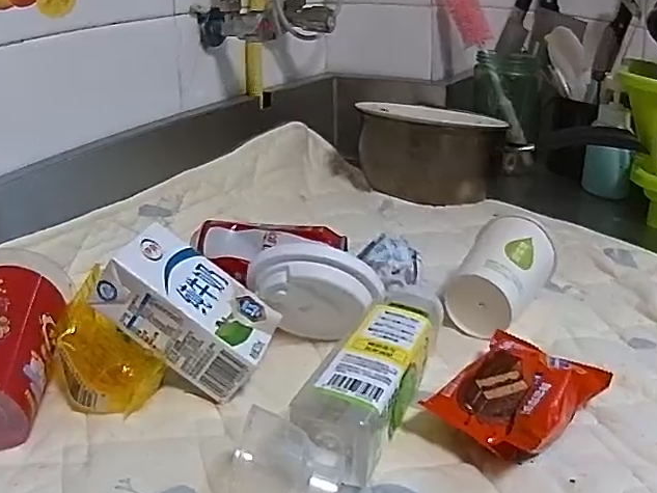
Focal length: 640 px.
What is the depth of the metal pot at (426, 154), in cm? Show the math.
Physical span ≈ 15.1 cm
Opposite edges: (360, 146), (490, 163)
Apparent span = sqrt((490 - 360)^2 + (163 - 146)^2) = 131 px
Depth = focal length * physical span / apparent span = 640 * 15.1 / 131 = 73.8 cm
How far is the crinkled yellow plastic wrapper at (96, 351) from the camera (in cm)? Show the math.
Physical span ≈ 5.3 cm
Opposite edges: (56, 380), (124, 332)
Apparent span = sqrt((124 - 56)^2 + (380 - 332)^2) = 83 px
Depth = focal length * physical span / apparent span = 640 * 5.3 / 83 = 40.9 cm
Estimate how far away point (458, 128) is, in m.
0.654
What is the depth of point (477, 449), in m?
0.350
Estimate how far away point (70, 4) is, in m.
0.486
